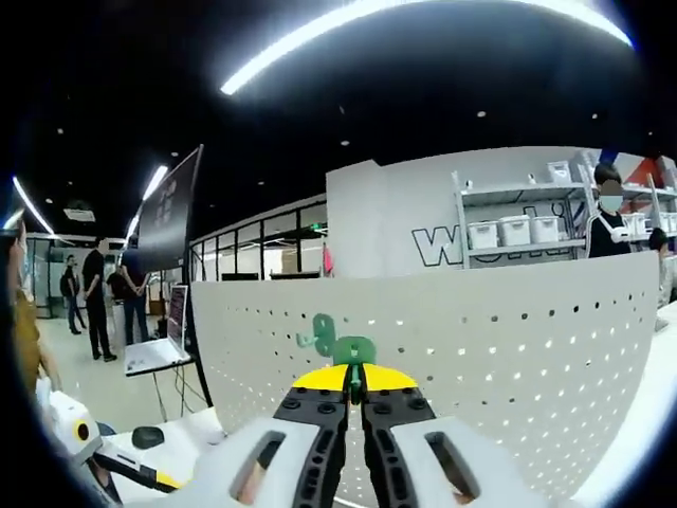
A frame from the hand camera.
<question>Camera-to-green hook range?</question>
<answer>approximately 12.4 cm</answer>
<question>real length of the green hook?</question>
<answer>approximately 2.4 cm</answer>
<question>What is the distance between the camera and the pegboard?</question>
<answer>approximately 13.6 cm</answer>
